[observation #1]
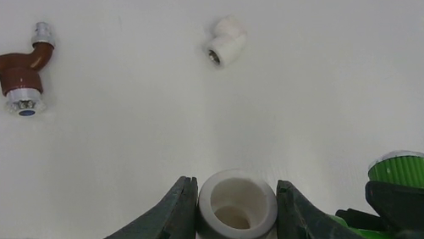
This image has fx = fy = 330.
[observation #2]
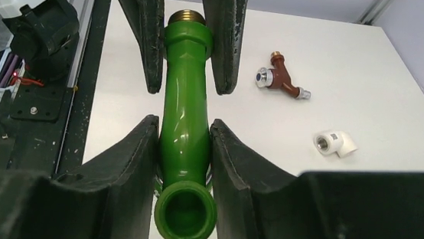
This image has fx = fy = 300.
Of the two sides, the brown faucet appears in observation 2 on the right.
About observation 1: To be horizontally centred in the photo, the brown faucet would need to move right.
